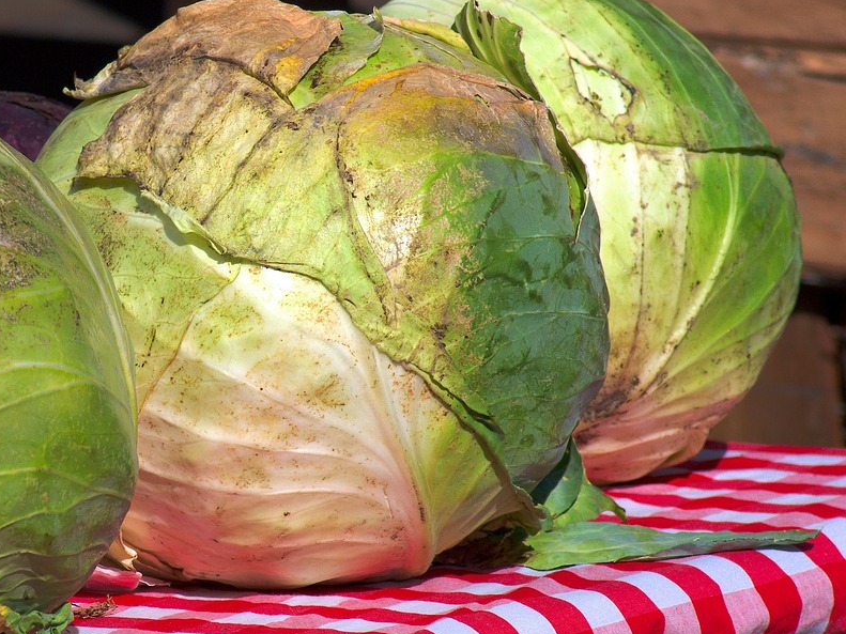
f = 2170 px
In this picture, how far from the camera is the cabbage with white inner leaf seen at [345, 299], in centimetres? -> 84 centimetres or so.
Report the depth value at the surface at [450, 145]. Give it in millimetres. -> I'd estimate 865 millimetres.
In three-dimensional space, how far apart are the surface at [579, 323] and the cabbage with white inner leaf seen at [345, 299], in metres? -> Best guess: 0.11 metres.
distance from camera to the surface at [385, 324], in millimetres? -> The surface at [385, 324] sits about 844 millimetres away.
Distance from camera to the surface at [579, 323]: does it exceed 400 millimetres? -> yes
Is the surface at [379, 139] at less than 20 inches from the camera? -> no
